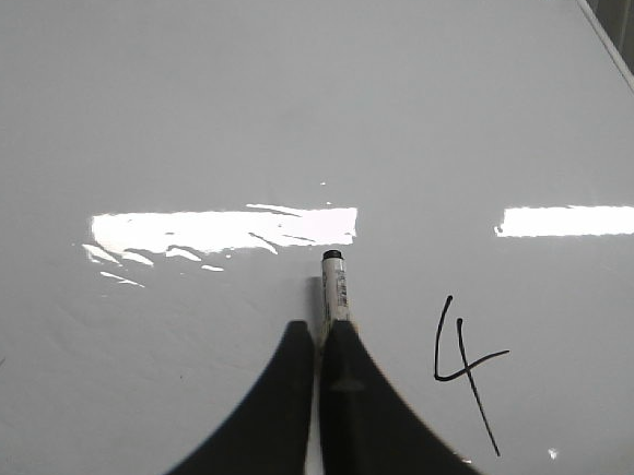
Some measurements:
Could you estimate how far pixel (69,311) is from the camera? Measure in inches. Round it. 12 in
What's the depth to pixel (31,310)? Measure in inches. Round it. 12 in
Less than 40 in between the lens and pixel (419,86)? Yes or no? yes
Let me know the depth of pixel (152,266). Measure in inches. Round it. 13 in
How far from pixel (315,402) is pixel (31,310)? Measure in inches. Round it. 10 in
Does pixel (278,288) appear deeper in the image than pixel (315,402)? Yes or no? yes
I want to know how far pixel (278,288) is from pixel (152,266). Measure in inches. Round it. 3 in
